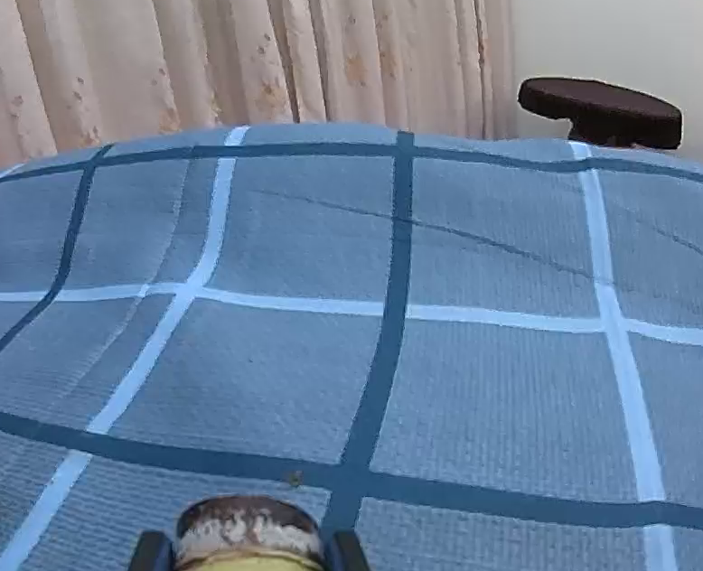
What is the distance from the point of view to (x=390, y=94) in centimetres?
178.6

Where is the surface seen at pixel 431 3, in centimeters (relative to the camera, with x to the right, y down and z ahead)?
(33.5, -105.7, 186.0)

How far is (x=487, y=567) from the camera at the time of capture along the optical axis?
143mm

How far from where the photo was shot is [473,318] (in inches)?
9.90

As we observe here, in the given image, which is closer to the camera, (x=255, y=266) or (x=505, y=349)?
(x=505, y=349)

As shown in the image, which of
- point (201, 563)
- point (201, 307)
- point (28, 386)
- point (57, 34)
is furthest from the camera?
point (57, 34)

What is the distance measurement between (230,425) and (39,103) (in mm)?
1016

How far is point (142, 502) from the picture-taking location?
168 millimetres

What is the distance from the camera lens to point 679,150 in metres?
2.010

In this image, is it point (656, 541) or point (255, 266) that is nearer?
point (656, 541)

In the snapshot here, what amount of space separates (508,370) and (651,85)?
7.786ft

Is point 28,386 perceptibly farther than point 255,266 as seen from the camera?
No

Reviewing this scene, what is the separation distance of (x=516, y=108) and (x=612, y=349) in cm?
238.6

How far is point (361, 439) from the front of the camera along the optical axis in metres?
0.191

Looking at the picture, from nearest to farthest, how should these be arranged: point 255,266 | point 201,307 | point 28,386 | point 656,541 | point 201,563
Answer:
1. point 201,563
2. point 656,541
3. point 28,386
4. point 201,307
5. point 255,266

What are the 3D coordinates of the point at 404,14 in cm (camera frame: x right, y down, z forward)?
(22.0, -95.2, 177.4)

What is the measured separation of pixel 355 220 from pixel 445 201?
49mm

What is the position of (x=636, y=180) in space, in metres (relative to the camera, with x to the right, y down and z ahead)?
(0.160, -0.066, 0.279)

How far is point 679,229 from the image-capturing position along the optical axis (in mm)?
262

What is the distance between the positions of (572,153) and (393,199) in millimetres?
112

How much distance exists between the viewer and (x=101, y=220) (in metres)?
0.330

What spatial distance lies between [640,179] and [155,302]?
0.274 meters

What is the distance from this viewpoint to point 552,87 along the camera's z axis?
187.3cm
